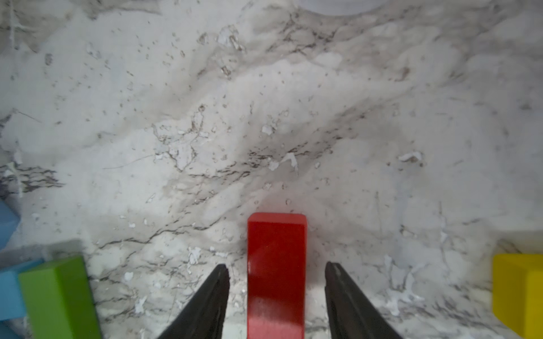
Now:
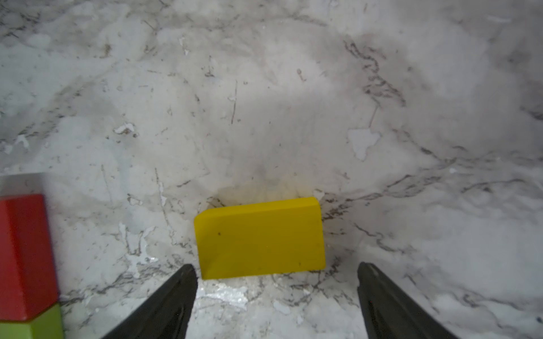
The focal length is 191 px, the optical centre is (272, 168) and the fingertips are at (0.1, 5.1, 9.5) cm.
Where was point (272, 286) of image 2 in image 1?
out of view
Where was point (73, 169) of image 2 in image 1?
[342, 192]
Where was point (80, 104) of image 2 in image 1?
[363, 127]
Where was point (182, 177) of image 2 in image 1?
[470, 215]
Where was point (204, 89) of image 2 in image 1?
[516, 122]
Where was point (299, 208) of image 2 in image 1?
out of view
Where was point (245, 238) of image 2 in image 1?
out of view
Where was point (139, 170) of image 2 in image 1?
[419, 202]
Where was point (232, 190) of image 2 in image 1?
[531, 236]
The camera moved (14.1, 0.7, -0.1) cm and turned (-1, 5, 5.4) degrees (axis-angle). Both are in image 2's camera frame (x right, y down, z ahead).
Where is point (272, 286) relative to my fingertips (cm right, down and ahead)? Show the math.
In image 1: out of view, so can't triangulate
Depth by eye ≈ 10.8 cm
Right of the camera ≈ 0.0 cm
Down from the camera ≈ 6.3 cm
Offset = (right, down, depth) - fingertips = (0.0, 6.3, 10.8) - (0.1, 5.1, 9.5) = (-0.1, 1.2, 1.3) cm
Between the fingers? maybe
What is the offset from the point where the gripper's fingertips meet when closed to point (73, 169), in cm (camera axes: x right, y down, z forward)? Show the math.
In image 1: (342, 192)
Lens distortion: small
Corrected for the turn = (342, 192) rotated by (1, -5, -5.4) degrees = (325, 182)
Parallax in x = 325 - 73 = 252 px
Pixels from centre = 325 - 272 = 53 px
Depth = (focal length × move right - pixels from centre × move ahead) / parallax = (191 × 14.1 - 53 × (-0.1)) / 252 = (2693.1 - (-5.3)) / 252 = 2698.4 / 252 = 10.7 cm
Right of the camera ≈ -11.3 cm
Down from the camera ≈ 0.0 cm
Offset = (right, down, depth) - fingertips = (-11.3, 0.0, 10.7) - (0.1, 5.1, 9.5) = (-11.4, -5.1, 1.2) cm
Between the fingers? no
